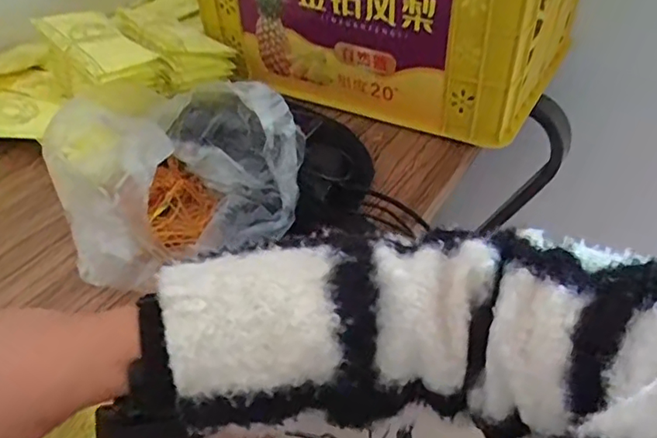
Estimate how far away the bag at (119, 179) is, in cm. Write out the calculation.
Edges: (41, 150), (304, 150)
True span: about 23.8 cm
Span in pixels = 304 - 41 = 263 px
Focal length: about 560 px
Distance from the camera = focal length * true span / span in pixels = 560 * 23.8 / 263 = 50.7 cm
